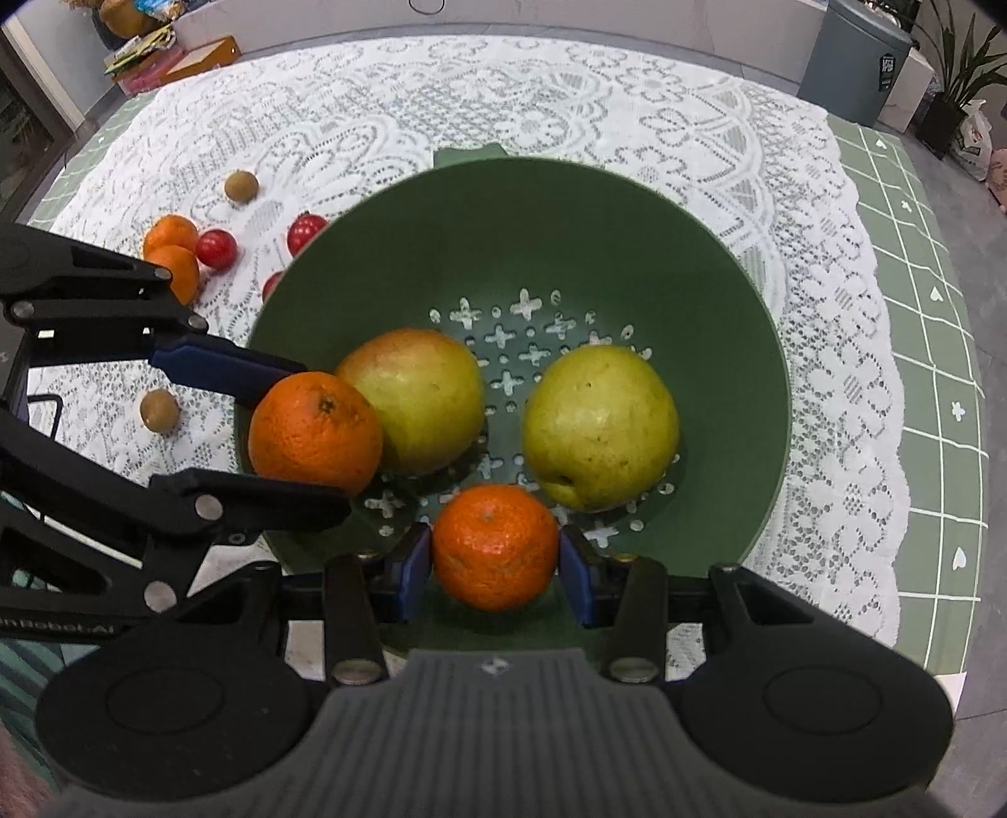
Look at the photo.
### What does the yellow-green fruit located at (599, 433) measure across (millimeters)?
roughly 61 mm

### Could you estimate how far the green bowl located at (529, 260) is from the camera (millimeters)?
roughly 224 mm

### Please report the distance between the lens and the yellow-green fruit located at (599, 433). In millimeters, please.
roughly 161 mm

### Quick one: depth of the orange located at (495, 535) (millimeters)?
roughly 132 mm

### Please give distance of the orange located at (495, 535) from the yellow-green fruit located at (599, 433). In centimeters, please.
roughly 5.4 cm

